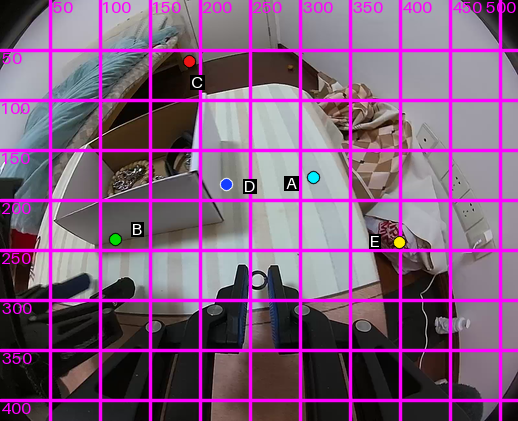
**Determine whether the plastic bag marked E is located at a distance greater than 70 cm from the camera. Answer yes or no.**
no

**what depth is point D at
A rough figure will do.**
Point D sits about 20 cm away.

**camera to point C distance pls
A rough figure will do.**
Somewhere near 164 cm.

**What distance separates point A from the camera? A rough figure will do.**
20 cm or so.

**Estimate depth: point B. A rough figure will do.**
About 18 cm.

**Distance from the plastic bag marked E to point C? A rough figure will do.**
That's roughly 250 cm.

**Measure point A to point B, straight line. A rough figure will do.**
Roughly 23 cm in a straight line.

